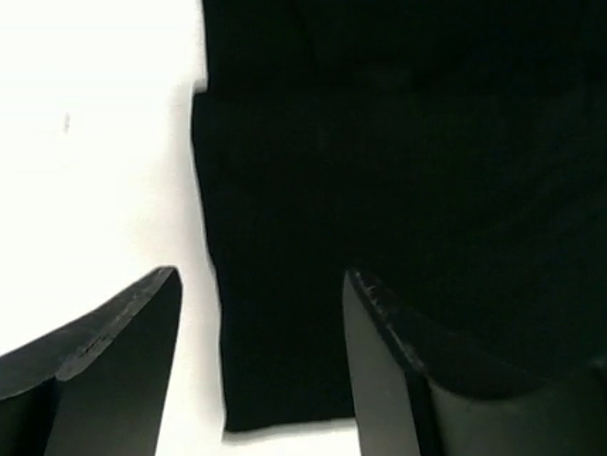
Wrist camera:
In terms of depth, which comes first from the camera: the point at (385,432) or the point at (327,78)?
the point at (385,432)
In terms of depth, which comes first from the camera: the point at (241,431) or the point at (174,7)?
the point at (174,7)
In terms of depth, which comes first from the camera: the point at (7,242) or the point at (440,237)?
the point at (7,242)
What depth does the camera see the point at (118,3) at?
26.6 cm
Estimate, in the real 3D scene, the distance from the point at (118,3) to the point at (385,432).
24.8 cm
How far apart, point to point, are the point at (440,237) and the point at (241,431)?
17.1 cm
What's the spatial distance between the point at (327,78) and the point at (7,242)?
19.2 cm
